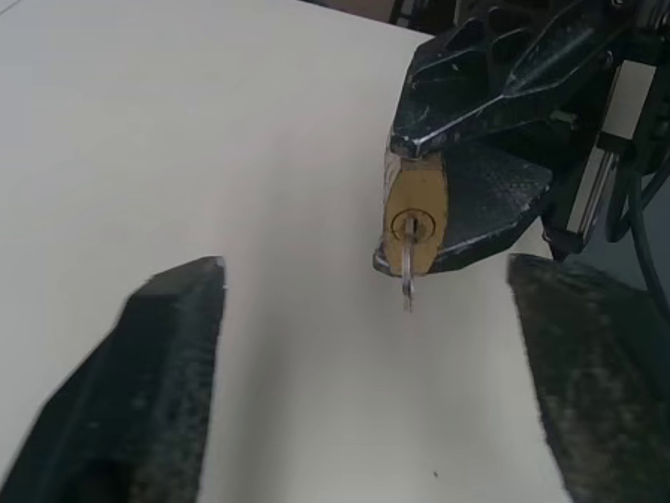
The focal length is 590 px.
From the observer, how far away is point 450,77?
11.3cm

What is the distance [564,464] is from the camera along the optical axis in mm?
82

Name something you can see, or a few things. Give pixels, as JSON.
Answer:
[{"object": "key", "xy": [410, 289]}]

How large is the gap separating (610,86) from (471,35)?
0.145 ft

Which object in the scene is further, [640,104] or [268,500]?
[268,500]

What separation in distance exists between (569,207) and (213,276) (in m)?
0.112

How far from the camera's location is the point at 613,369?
0.070 metres

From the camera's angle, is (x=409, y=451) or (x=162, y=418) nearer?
(x=162, y=418)

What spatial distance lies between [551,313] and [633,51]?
0.087 metres

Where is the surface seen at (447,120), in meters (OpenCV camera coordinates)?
(0.020, -0.023, 0.103)

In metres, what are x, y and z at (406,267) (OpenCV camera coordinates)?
(0.013, 0.003, 0.109)

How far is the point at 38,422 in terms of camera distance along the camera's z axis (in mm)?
65

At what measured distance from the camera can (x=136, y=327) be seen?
74mm

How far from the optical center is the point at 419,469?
0.729 ft

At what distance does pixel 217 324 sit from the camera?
0.297ft

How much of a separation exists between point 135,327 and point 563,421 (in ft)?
0.192

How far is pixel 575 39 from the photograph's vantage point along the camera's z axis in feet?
0.415

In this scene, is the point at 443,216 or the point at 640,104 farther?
the point at 640,104
